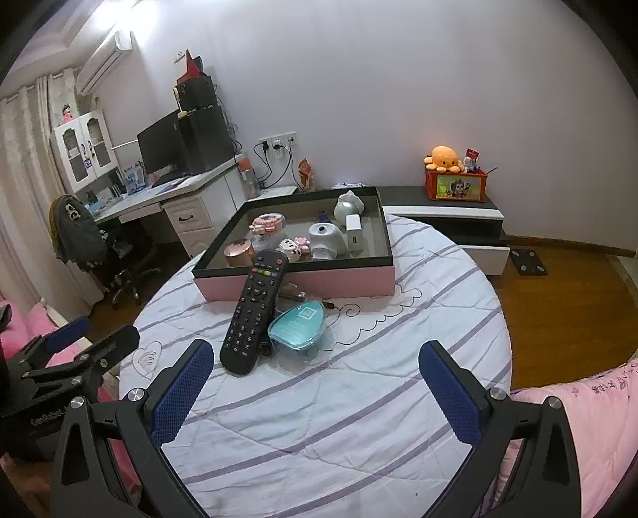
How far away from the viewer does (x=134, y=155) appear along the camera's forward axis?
5.187 ft

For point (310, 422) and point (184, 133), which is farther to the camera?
point (184, 133)

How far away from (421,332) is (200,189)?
3.946 feet

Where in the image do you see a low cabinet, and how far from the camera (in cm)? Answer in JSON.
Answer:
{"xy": [442, 210], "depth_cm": 103.7}

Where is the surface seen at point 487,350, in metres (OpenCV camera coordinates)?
(0.182, 0.081, 0.203)

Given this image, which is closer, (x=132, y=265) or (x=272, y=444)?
(x=272, y=444)

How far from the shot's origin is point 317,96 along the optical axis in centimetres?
110.3

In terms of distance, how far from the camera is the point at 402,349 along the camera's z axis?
235 mm

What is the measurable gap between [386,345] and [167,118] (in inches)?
69.51

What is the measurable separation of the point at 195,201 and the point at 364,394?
47.24 inches

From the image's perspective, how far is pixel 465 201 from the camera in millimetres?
1072

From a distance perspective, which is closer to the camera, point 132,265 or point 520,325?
point 520,325

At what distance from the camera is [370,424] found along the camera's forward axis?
18.1cm

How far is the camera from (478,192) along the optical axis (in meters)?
1.024

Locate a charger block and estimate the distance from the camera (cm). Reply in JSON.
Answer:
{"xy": [353, 235], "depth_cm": 36.3}

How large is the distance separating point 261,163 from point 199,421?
151.9cm

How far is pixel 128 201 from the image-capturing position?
1433mm

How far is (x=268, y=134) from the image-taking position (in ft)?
4.313

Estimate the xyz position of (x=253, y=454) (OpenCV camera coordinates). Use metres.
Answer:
(-0.056, 0.164, 0.174)
